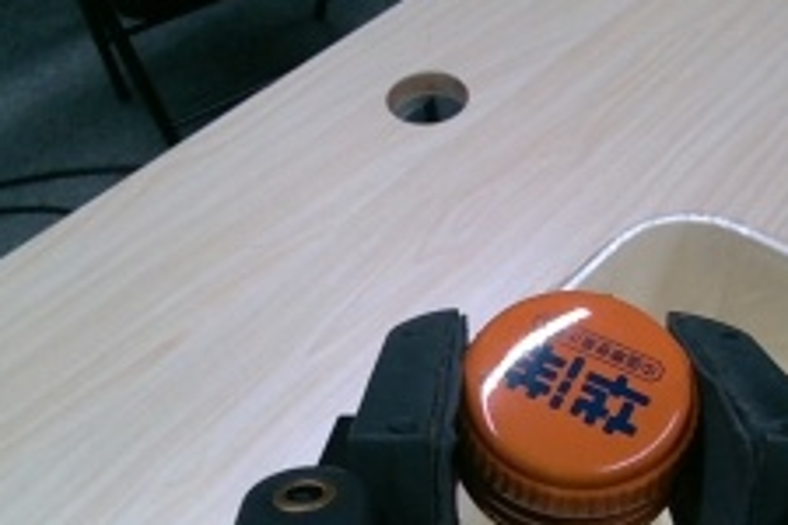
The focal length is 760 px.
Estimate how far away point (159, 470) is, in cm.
32.8
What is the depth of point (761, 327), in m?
0.223
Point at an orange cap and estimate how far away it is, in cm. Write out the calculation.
Pixel: (579, 386)
Opposite edges: (467, 418), (695, 418)
Span in pixels = 695 - 467 = 228 px
Real span ≈ 2.6 cm
Distance = focal length × real span / span in pixels = 760 × 2.6 / 228 = 8.7 cm
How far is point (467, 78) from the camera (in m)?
0.471
